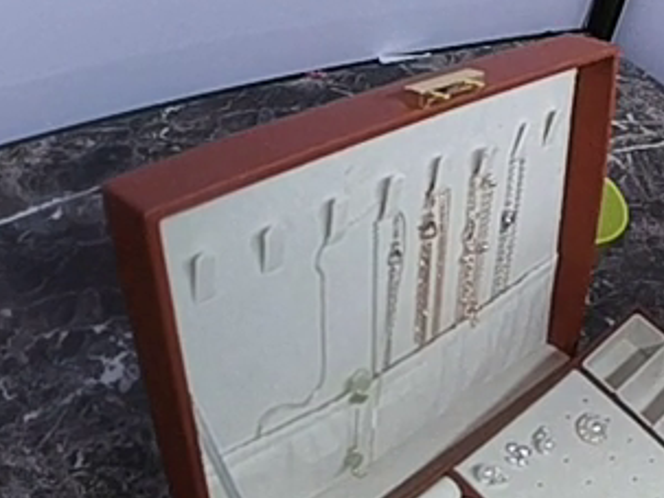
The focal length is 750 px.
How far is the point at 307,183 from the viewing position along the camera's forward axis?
0.242 metres

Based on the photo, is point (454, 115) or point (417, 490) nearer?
point (454, 115)

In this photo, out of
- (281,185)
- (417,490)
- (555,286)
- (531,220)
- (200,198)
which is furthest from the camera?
(555,286)

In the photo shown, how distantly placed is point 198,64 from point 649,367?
457 mm

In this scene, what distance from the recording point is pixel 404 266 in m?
0.292

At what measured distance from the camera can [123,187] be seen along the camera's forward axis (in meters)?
0.204

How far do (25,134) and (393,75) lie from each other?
1.130 ft

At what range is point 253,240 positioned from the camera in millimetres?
235

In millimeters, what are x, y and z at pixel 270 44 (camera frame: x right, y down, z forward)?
(-55, -190, 684)

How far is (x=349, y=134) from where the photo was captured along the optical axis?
23.8 cm

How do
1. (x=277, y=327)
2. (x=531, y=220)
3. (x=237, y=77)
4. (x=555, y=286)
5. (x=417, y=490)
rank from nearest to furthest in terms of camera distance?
(x=277, y=327)
(x=417, y=490)
(x=531, y=220)
(x=555, y=286)
(x=237, y=77)

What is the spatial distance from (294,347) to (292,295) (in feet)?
0.072

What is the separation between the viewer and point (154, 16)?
0.594m

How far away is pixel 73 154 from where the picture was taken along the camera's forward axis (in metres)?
0.555

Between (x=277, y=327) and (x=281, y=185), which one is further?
(x=277, y=327)

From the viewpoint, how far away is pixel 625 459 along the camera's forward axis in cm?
32.7

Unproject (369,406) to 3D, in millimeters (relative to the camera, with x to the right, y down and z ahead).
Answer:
(16, 65, 308)

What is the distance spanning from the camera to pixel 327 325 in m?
0.274

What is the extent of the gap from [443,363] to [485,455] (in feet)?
0.150

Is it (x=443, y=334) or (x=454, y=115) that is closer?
(x=454, y=115)

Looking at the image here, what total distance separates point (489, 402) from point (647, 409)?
0.082 m

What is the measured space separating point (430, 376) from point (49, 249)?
0.279 meters

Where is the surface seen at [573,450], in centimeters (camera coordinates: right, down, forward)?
(11.3, 9.2, 33.0)
